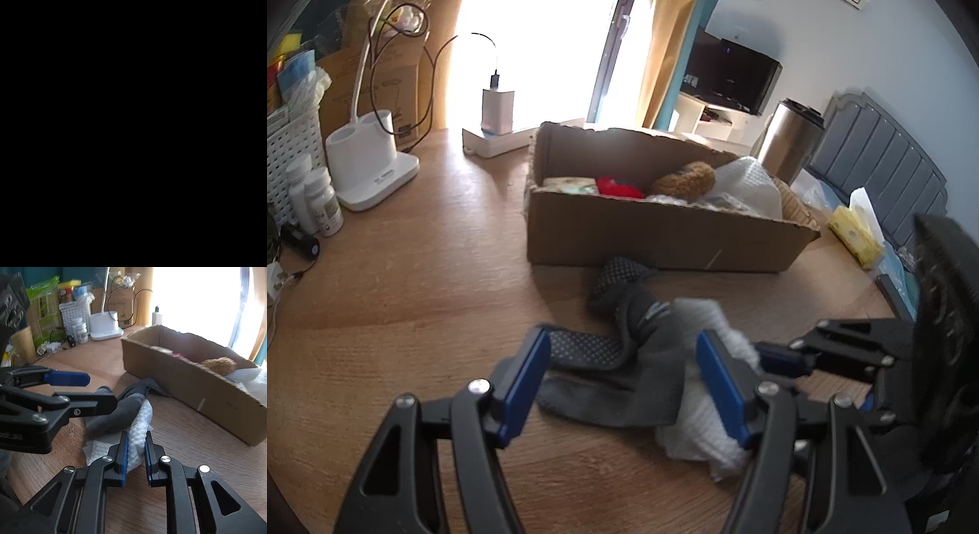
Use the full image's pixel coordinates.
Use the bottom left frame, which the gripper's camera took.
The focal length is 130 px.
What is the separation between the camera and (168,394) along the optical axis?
18.1 cm

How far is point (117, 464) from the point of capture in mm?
73

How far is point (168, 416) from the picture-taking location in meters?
0.163

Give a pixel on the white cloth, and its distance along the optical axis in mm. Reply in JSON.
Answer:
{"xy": [139, 431], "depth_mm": 105}

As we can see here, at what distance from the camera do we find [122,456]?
81mm

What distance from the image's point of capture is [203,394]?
0.136 meters

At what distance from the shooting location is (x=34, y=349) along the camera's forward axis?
0.948 ft

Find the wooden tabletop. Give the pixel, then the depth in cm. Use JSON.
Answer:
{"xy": [209, 437], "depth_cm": 13.7}

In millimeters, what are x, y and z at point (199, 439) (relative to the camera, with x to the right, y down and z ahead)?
(82, 48, 137)

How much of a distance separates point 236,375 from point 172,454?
18.0 centimetres

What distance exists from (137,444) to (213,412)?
0.361 ft

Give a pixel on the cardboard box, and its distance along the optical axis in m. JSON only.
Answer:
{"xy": [209, 390], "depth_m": 0.124}

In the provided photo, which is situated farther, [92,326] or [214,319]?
[214,319]

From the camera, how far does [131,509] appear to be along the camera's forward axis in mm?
89

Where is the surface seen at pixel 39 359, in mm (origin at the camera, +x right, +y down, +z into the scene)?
(-283, -124, 293)

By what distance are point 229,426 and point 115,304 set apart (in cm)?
49.3

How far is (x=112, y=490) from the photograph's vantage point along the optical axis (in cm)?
10.3

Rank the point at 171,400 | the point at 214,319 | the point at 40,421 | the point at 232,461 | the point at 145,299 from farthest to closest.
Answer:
the point at 214,319 > the point at 145,299 > the point at 171,400 > the point at 232,461 > the point at 40,421

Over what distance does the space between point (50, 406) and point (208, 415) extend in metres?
0.176

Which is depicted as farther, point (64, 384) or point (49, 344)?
point (49, 344)
